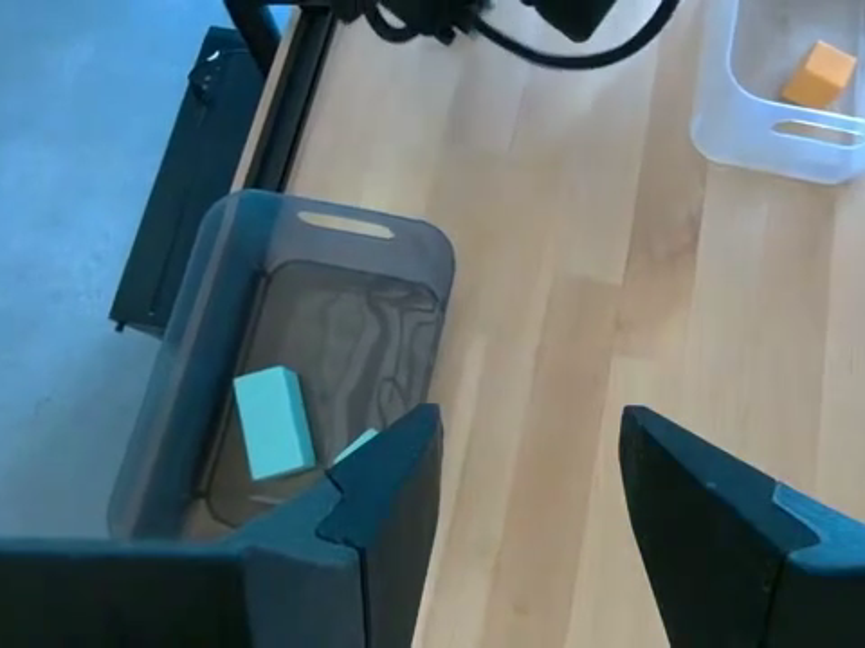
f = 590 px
Q: Tell me which way, left or right, the TCP should go for the orange block.
A: For the orange block, it's right.
Q: Which one, up or down in the camera frame, makes the tool point straight at the orange block?
A: Shift up, then it points at the orange block.
Q: Does the TCP fall short of the orange block after 80 cm along its heading? Reply YES or NO.
A: NO
